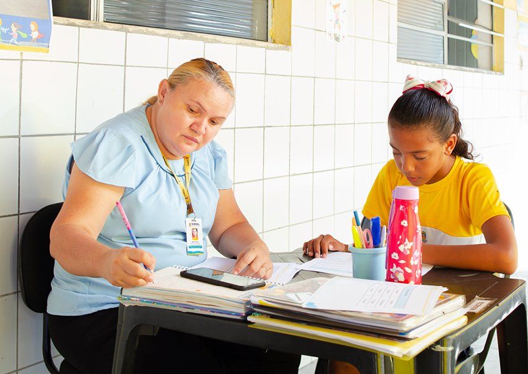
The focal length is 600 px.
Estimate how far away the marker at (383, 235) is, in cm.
145.7
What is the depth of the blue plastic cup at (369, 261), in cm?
142.0
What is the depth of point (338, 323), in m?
1.092
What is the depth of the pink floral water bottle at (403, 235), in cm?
134.8
